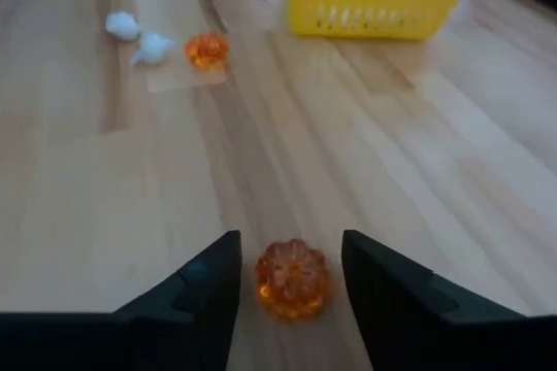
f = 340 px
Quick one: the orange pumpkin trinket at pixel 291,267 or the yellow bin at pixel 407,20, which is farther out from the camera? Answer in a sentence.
Looking at the yellow bin at pixel 407,20 and the orange pumpkin trinket at pixel 291,267, the one further back is the yellow bin.
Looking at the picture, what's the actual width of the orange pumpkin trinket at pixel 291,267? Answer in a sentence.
Side to side, the width of the orange pumpkin trinket at pixel 291,267 is about 2.2 centimeters.
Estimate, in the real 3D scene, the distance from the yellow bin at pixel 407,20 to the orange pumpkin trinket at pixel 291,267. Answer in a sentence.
The yellow bin at pixel 407,20 and the orange pumpkin trinket at pixel 291,267 are 16.9 centimeters apart.
